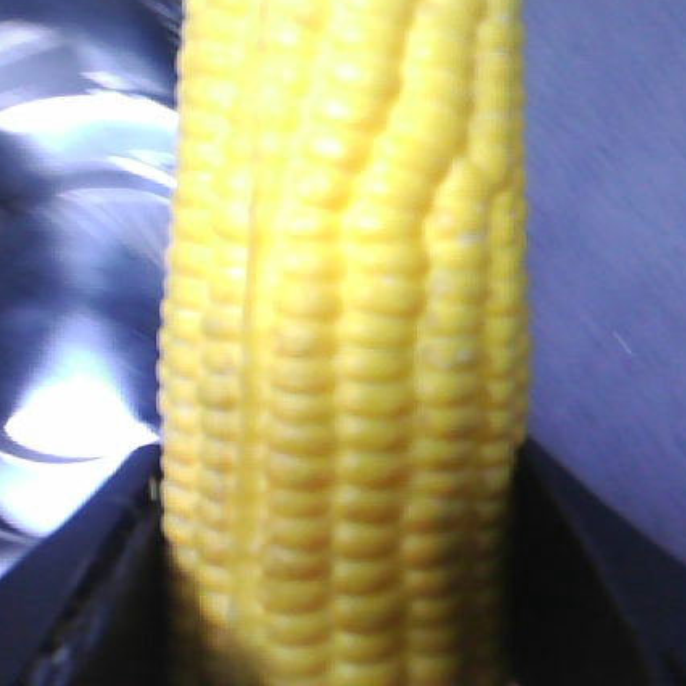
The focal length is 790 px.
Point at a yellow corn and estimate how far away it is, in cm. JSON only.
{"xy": [345, 343], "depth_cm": 8.3}
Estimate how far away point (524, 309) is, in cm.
9.4
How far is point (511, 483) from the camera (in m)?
0.099
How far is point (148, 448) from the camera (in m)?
0.111
